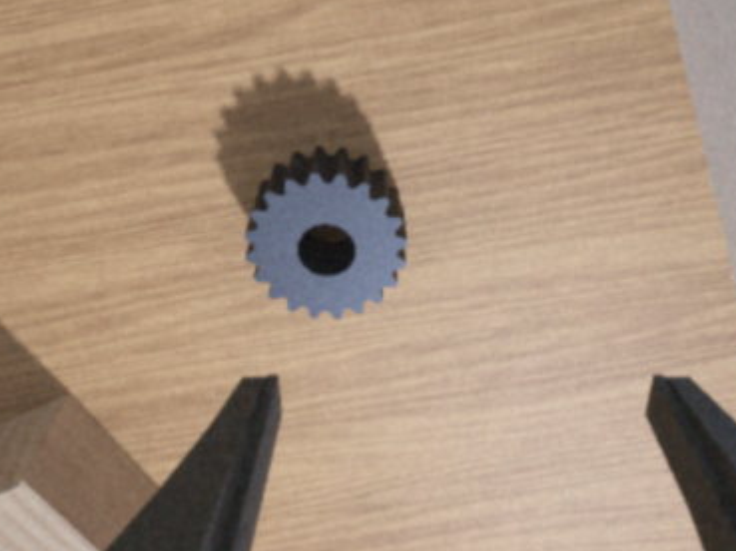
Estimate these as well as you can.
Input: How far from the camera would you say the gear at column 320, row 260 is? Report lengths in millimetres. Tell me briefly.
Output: It's 190 mm away.
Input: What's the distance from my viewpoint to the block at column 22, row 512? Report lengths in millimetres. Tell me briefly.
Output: Looks like 196 mm.
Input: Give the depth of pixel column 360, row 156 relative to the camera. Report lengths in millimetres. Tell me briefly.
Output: Its depth is about 188 mm.
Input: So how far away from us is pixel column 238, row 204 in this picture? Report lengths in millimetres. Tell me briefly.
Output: It's about 195 mm away.
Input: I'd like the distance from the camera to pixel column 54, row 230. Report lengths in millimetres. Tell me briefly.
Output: Pixel column 54, row 230 sits about 198 mm away.
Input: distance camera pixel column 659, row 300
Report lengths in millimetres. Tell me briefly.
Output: Looks like 209 mm.
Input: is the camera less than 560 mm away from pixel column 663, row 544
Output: Yes.
